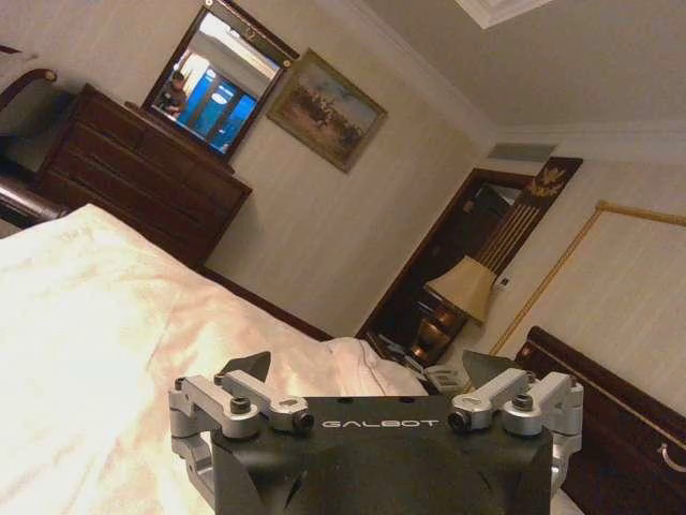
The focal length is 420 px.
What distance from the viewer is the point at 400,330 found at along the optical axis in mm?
3513

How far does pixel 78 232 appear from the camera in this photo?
1.200 metres

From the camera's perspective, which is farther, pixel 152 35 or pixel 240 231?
pixel 240 231

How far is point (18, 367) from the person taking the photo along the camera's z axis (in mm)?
647

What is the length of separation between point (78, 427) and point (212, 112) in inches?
110.17

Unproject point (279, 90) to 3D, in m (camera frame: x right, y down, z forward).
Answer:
(-0.484, -1.266, 3.114)

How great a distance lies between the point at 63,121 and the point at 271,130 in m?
1.343

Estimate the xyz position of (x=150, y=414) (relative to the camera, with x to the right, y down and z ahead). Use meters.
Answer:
(-0.336, 0.265, 0.727)

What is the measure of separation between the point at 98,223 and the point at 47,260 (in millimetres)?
385

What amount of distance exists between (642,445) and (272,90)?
296.6cm

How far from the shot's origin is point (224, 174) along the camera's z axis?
2772mm

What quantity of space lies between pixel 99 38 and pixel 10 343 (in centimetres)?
281.6

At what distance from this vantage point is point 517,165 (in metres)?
3.179

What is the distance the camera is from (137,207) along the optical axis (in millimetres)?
2693

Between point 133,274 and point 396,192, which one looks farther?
point 396,192

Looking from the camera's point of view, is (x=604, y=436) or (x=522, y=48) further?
(x=522, y=48)

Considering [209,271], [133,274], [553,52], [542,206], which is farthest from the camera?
[209,271]

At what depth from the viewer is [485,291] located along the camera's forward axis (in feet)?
8.197

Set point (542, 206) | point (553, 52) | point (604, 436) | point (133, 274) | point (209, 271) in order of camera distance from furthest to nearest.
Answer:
point (209, 271), point (542, 206), point (553, 52), point (604, 436), point (133, 274)

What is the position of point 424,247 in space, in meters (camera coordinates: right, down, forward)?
(0.694, -0.126, 3.649)

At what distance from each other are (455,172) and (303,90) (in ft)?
4.781

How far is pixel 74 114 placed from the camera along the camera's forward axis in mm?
2448

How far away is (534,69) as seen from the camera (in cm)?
252.7
